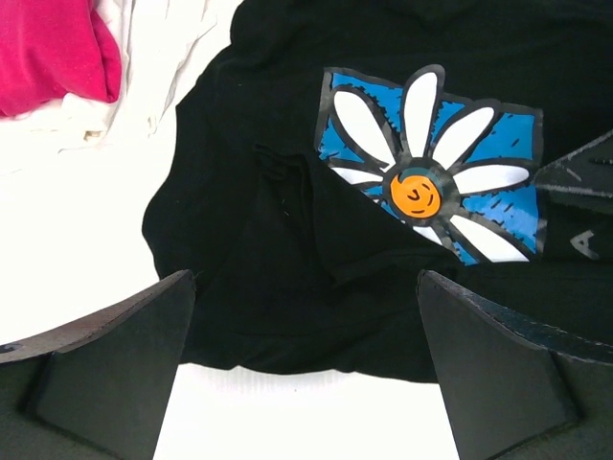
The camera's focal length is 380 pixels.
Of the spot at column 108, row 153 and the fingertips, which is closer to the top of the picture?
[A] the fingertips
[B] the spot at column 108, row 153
B
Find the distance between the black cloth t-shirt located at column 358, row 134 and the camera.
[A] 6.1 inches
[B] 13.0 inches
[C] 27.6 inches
B
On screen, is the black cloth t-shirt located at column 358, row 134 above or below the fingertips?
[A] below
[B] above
B
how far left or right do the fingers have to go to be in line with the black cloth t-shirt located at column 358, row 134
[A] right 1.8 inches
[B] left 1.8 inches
A
